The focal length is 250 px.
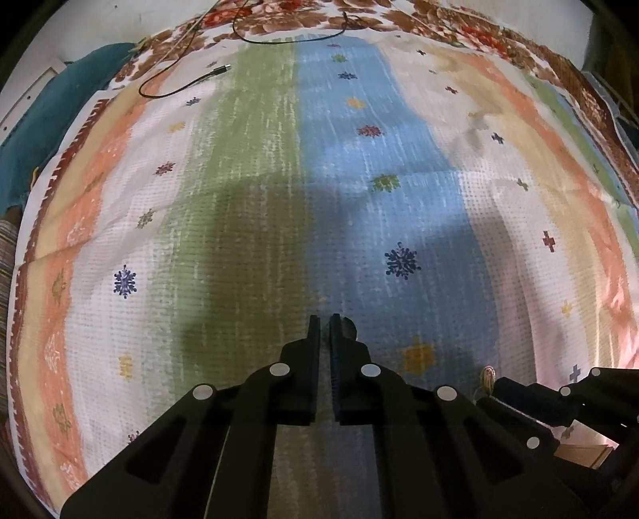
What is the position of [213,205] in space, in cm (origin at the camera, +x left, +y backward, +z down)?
(7.7, -15.6, -4.1)

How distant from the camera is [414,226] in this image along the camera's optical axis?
0.150 metres

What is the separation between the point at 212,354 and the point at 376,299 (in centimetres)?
9.8

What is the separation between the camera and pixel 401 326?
13.0cm

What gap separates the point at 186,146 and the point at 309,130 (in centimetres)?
11.9

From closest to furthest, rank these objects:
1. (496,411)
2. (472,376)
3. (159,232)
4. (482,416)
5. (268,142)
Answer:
(482,416) → (496,411) → (472,376) → (159,232) → (268,142)

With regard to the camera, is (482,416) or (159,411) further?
(159,411)

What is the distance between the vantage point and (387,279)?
0.140 meters

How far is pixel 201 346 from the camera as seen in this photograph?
12.2 centimetres

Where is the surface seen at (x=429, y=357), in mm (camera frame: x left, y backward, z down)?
(-60, -123, 53)

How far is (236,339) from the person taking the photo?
4.93 inches

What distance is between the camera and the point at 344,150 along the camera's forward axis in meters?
0.176

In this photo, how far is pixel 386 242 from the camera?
0.483 ft

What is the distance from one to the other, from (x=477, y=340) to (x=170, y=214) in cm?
22.7

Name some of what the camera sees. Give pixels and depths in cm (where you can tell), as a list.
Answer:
- black cable [221, 69]
- striped bedspread [255, 167]: 17.2 cm

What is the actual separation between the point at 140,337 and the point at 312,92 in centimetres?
26.5

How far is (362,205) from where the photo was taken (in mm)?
156

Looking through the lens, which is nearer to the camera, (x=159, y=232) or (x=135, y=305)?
(x=135, y=305)
